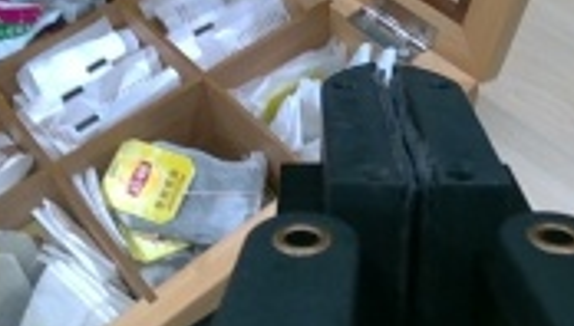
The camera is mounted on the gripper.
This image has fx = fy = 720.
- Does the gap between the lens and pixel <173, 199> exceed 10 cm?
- yes
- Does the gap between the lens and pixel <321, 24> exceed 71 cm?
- no
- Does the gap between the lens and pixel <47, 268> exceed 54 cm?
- no
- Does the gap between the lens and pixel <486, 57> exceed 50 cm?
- no
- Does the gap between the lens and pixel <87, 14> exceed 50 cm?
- no
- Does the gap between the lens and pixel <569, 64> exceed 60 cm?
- no
